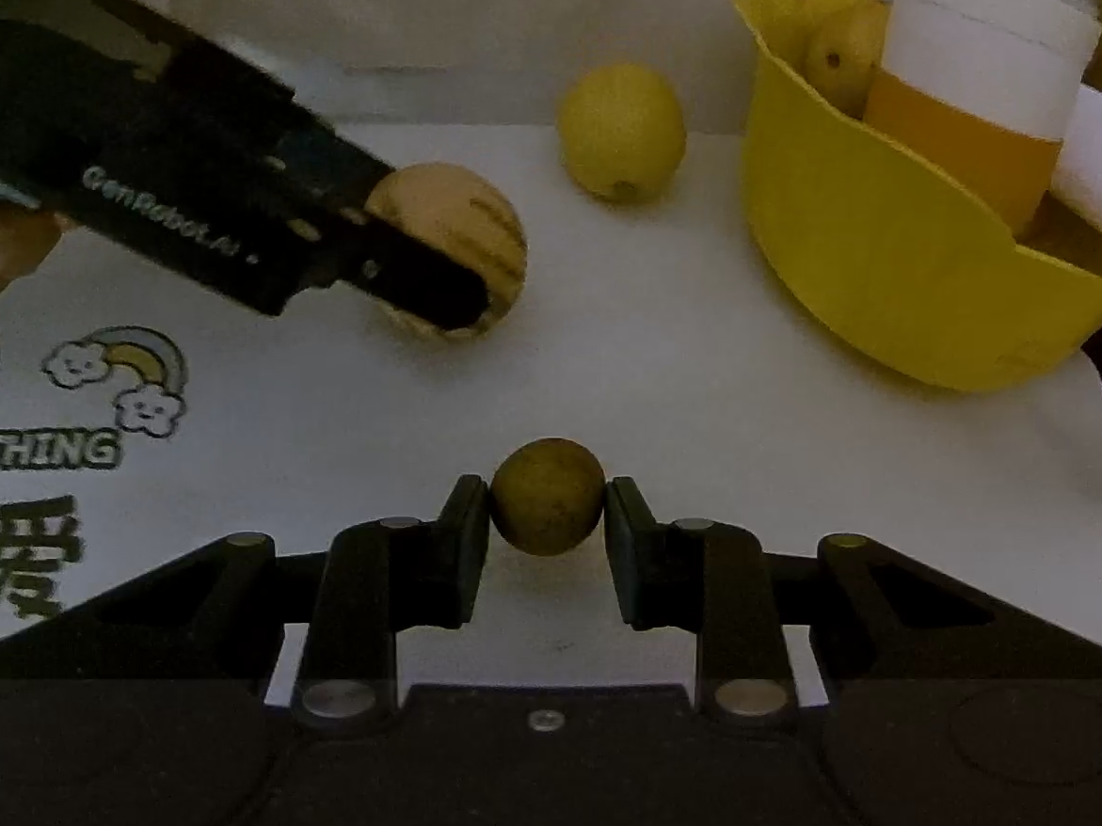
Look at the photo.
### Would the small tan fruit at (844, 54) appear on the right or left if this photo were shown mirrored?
left

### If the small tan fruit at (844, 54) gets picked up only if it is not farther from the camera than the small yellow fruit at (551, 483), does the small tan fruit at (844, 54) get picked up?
no

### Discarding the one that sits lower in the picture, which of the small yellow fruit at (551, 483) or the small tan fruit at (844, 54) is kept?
the small tan fruit

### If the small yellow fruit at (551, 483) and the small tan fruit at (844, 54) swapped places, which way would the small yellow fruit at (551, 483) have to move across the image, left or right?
right

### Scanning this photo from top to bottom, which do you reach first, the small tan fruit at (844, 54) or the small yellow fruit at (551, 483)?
the small tan fruit

